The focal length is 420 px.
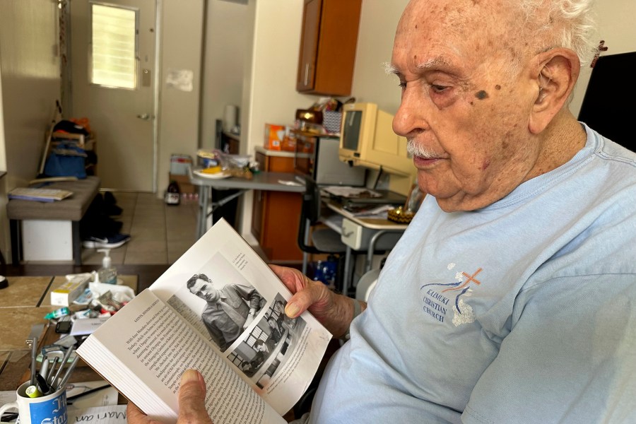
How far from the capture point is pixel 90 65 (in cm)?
519

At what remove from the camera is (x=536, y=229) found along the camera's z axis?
618mm

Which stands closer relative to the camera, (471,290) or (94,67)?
(471,290)

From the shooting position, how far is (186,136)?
5.62 meters

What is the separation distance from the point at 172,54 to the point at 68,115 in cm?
149

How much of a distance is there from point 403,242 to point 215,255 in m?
0.40

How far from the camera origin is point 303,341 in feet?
2.78

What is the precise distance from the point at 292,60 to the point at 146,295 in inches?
140

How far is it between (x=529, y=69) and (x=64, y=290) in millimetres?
1203

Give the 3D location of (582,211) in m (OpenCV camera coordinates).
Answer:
(0.36, 0.00, 0.57)

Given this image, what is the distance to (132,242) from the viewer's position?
3.61 meters

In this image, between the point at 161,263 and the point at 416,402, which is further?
the point at 161,263

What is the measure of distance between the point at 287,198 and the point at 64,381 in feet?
9.82

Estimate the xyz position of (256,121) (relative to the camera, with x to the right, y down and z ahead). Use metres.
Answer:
(-0.57, -0.83, 3.86)

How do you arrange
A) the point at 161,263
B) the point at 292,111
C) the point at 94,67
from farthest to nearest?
the point at 94,67 > the point at 292,111 > the point at 161,263

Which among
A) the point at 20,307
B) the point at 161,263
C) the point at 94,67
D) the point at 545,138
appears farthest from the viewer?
the point at 94,67

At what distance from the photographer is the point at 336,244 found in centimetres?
261

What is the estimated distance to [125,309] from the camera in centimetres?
59

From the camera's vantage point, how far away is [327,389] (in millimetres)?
835

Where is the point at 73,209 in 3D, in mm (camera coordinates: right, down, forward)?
(-1668, -17, 2859)

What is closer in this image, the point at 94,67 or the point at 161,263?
the point at 161,263

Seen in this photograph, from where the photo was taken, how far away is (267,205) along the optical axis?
3.59m

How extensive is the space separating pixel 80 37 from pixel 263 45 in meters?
2.84
